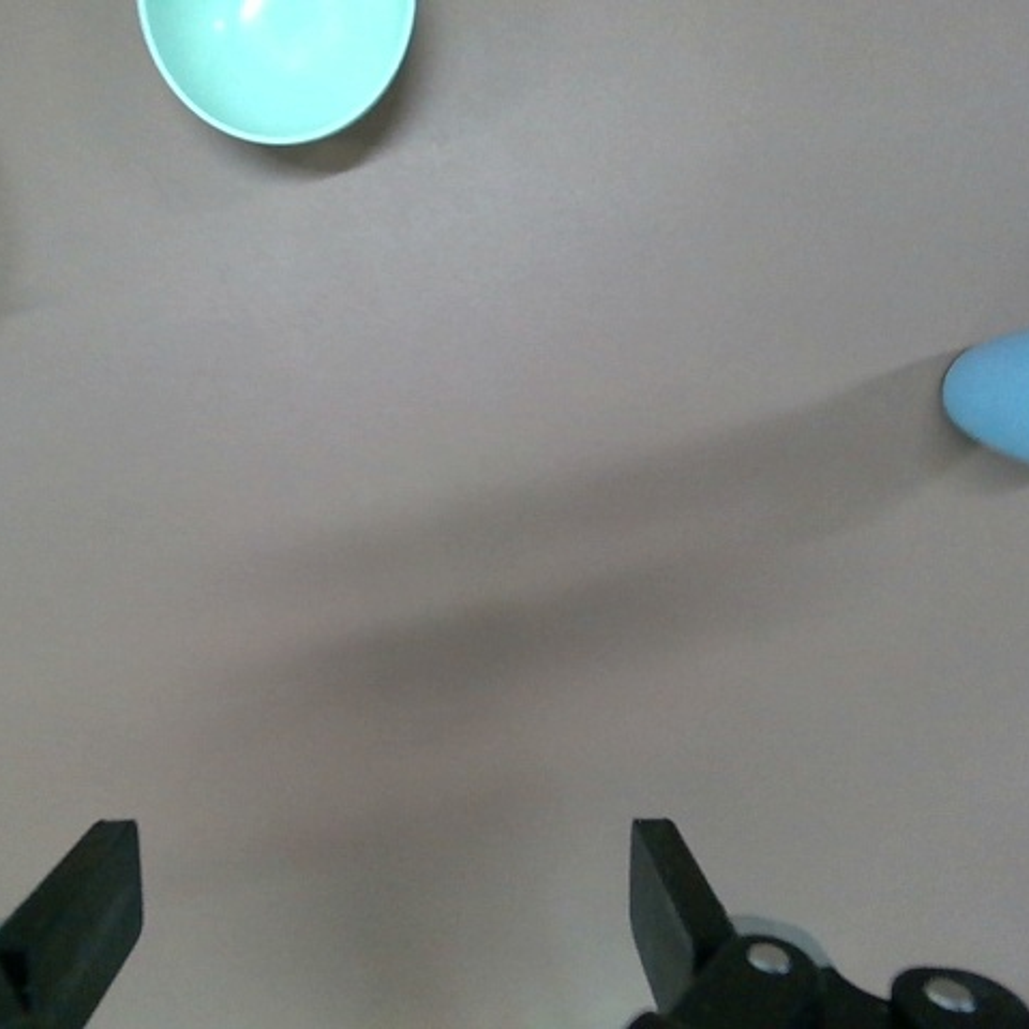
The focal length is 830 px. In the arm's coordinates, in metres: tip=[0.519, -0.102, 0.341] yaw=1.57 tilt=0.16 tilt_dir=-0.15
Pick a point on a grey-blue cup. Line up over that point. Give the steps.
Grey-blue cup: pixel (997, 384)
Spot straight below the gripper: (436, 485)
Gap right in the picture ≈ 0.290 m
Gap up in the picture ≈ 0.061 m
Picture right, in the arm's axes = (cos(yaw), sin(yaw)) = (cos(1.57), sin(1.57)) = (0.001, 1.000)
Picture up, in the arm's axes = (-sin(yaw), cos(yaw)) = (-1.000, 0.001)
Move = gap right × picture right + gap up × picture up = 0.290 × (0.001, 1.000) + 0.061 × (-1.000, 0.001) = (-0.061, 0.290) m
Target = tip + move = (0.519, -0.102) + (-0.061, 0.290) = (0.458, 0.188) m
Distance to move = √((-0.061)² + 0.290²) = 0.296 m
Already lined up (within 0.02 m)? 0.296 ≥ 0.02, so no
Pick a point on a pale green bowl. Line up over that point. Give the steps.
Pale green bowl: pixel (269, 69)
Spot straight below the gripper: (436, 485)
Gap right in the picture ≈ -0.085 m
Gap up in the picture ≈ 0.228 m
Picture right, in the arm's axes = (cos(yaw), sin(yaw)) = (cos(1.57), sin(1.57)) = (0.001, 1.000)
Picture up, in the arm's axes = (-sin(yaw), cos(yaw)) = (-1.000, 0.001)
Move = gap right × picture right + gap up × picture up = -0.085 × (0.001, 1.000) + 0.228 × (-1.000, 0.001) = (-0.228, -0.085) m
Target = tip + move = (0.519, -0.102) + (-0.228, -0.085) = (0.291, -0.187) m
Distance to move = √((-0.228)² + (-0.085)²) = 0.243 m
Already lined up (within 0.02 m)? 0.243 ≥ 0.02, so no
